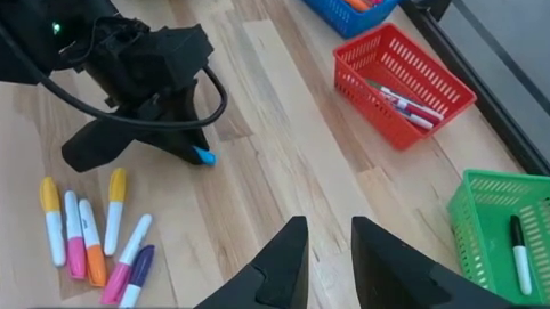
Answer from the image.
What depth would a depth sensor at the camera report for the blue-capped marker @ (x=207, y=156)? Round it. Don't use digits. Thirty-nine centimetres.
lateral offset of the orange-capped marker @ (x=95, y=258) from the gripper fingers? Round it. Don't use digits. Left nineteen centimetres.
Shift needed to aim at the purple-capped marker @ (x=144, y=260), excluding any forward motion? Round it. Don't use digits. Left fourteen centimetres, down fourteen centimetres.
Say whether the blue-capped marker @ (x=207, y=156) is left of the gripper. Reply YES or NO. YES.
By how much, and which way, is the green basket @ (x=495, y=195) off to the side of the gripper? Round it. Don't use digits. Right twenty-two centimetres.
